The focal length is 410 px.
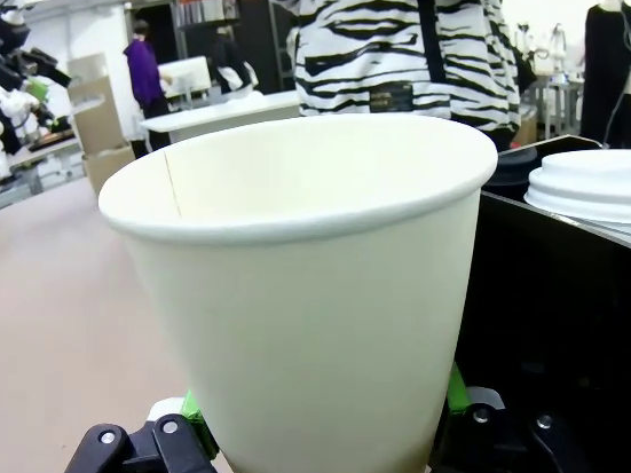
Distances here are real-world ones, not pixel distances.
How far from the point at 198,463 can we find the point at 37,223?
740mm

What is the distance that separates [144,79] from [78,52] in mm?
2520

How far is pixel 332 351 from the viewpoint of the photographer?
6.7 centimetres

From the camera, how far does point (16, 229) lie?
636 mm

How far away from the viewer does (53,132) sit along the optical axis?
204.8cm

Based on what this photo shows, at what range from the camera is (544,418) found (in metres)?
0.086

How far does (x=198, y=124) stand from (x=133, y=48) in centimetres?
303.0

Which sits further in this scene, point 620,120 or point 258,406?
point 620,120

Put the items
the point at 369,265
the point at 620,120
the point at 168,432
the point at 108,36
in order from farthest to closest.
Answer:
1. the point at 108,36
2. the point at 620,120
3. the point at 168,432
4. the point at 369,265

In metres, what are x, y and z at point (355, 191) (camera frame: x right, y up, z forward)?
(0.013, 0.014, 0.133)

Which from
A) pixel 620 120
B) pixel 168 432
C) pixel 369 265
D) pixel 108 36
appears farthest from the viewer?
pixel 108 36

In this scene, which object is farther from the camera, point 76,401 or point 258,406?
point 76,401

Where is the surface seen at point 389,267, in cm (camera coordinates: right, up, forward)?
(1.1, -0.5, 6.2)

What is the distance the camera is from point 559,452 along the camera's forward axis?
0.074 m

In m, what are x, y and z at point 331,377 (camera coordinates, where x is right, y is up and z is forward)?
(0.003, -0.025, 0.070)

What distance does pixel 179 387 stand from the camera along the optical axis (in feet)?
0.809

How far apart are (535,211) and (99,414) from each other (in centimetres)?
26.3

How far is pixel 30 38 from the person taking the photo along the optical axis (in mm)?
4620

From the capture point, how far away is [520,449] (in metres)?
0.082

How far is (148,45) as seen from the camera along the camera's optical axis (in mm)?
3926

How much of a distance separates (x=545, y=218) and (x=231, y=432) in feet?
0.293

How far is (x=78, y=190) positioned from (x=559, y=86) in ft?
15.934

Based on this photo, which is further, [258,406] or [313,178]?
[313,178]
